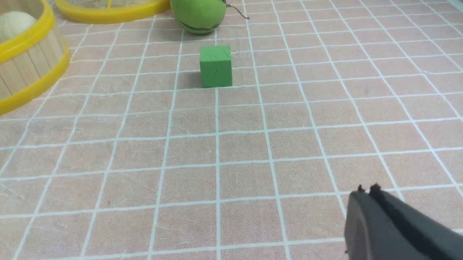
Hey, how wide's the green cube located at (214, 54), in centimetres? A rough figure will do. 3 cm
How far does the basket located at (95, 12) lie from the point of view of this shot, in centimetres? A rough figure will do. 53 cm
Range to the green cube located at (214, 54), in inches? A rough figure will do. 15 in
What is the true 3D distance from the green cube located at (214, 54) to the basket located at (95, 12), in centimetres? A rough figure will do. 27 cm
